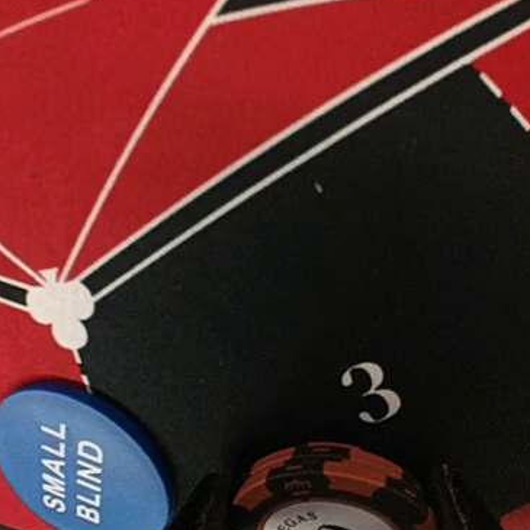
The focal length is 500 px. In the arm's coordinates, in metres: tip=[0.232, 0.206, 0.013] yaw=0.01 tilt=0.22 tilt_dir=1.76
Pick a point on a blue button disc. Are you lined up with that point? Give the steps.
Blue button disc: pixel (73, 456)
Spot straight below the gripper: (333, 495)
Gap right in the picture ≈ -0.058 m
Gap up in the picture ≈ 0.006 m
Picture right, in the arm's axes = (cos(yaw), sin(yaw)) = (cos(0.01), sin(0.01)) = (1.000, 0.010)
Picture up, in the arm's axes = (-sin(yaw), cos(yaw)) = (-0.010, 1.000)
Move = gap right × picture right + gap up × picture up = -0.058 × (1.000, 0.010) + 0.006 × (-0.010, 1.000) = (-0.058, 0.005) m
Goal = tip + move = (0.232, 0.206) + (-0.058, 0.005) = (0.174, 0.211) m
Length of the move = √((-0.058)² + 0.005²) = 0.058 m
Lined up (within 0.02 m)? 0.058 ≥ 0.02, so no
